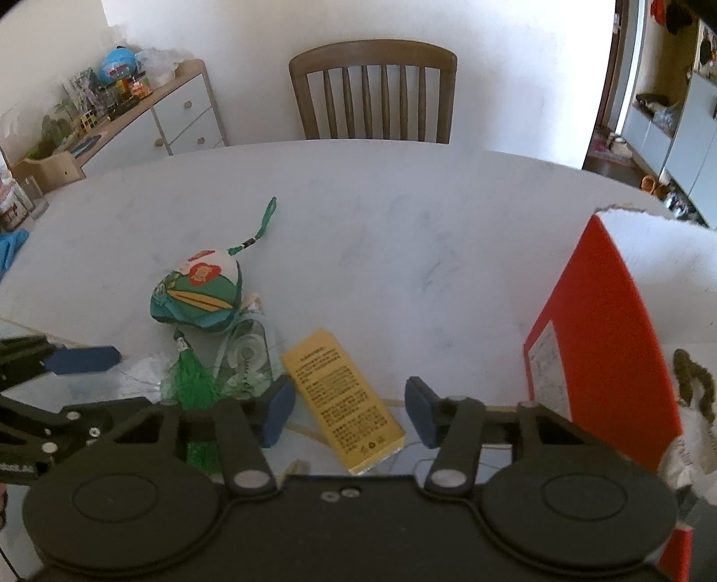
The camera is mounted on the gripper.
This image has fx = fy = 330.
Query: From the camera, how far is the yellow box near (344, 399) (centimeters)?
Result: 15.6
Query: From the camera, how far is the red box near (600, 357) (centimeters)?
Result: 10.3
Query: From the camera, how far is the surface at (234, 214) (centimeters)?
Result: 30.1
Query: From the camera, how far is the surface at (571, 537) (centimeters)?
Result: 3.5
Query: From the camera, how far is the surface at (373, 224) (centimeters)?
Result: 27.2
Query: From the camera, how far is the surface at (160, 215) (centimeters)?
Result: 32.3
